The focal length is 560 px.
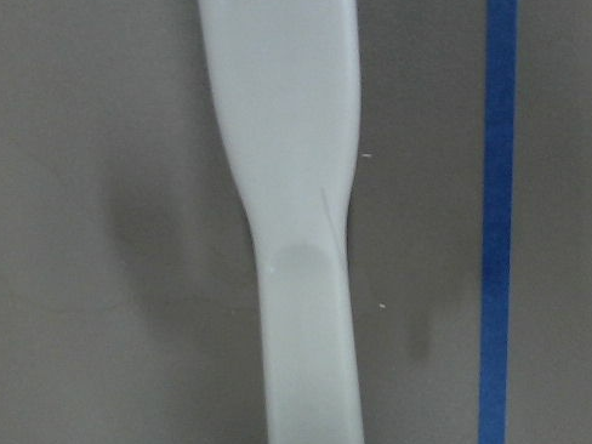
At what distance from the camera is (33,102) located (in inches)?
7.66

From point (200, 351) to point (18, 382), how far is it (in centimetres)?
7.1

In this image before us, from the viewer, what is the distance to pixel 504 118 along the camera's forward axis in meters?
0.19

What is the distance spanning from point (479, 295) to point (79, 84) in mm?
159

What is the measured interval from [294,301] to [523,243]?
8.7cm

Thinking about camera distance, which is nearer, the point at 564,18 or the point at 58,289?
the point at 564,18

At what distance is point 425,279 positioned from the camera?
20.1cm

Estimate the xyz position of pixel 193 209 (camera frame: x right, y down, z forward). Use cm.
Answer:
(-3.6, -0.5, 19.9)

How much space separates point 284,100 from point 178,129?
0.05 m

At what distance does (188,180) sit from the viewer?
0.20 metres

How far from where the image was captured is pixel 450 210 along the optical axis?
0.646 ft

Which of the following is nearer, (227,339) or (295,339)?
(295,339)

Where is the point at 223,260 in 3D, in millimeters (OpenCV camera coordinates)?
(-26, 14, 202)

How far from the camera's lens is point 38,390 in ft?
0.70

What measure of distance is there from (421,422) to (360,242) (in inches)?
2.90

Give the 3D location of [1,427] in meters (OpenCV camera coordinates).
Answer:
(-0.113, 0.079, 0.216)

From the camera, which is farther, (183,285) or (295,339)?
(183,285)

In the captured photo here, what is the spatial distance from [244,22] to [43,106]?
3.35 inches

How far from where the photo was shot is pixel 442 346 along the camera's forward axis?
0.20 metres

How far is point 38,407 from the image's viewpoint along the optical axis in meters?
0.21

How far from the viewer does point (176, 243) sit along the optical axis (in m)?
0.20
